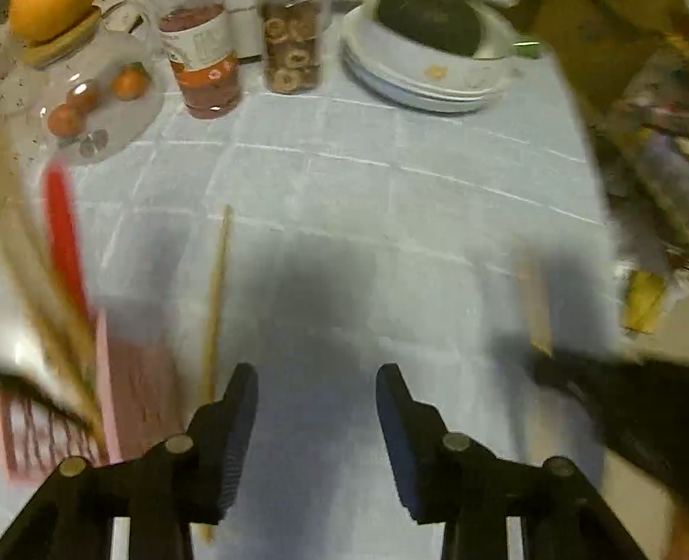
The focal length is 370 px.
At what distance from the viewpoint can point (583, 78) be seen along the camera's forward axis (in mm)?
737

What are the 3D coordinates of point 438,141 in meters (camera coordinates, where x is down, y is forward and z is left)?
(-0.126, 0.308, -0.087)

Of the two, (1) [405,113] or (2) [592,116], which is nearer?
(1) [405,113]

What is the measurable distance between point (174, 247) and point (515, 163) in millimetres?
309

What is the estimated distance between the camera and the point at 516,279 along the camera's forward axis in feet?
0.865

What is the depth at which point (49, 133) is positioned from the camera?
234mm

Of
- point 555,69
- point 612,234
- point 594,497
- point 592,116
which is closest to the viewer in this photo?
point 594,497

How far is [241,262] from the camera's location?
251 mm

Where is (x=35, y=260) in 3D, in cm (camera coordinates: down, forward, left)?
(-0.7, 8.6, 9.9)

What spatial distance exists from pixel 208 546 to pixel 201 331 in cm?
14.9

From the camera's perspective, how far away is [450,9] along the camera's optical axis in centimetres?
23.4

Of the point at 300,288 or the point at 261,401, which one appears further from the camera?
the point at 300,288

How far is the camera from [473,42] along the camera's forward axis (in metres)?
0.243

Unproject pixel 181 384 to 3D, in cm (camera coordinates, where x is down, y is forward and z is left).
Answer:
(6.9, 21.6, 10.7)

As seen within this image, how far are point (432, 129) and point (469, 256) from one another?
0.427ft

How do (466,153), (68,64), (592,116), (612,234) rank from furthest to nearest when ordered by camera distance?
(592,116) > (612,234) > (466,153) > (68,64)

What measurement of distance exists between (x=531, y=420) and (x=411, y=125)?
0.879 ft

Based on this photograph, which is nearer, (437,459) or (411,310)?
(437,459)

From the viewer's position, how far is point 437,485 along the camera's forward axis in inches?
2.59

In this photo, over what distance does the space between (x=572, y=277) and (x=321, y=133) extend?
9.87 inches

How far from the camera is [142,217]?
25.9cm

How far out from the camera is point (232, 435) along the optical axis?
81 mm

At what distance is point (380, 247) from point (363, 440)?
5.30 inches
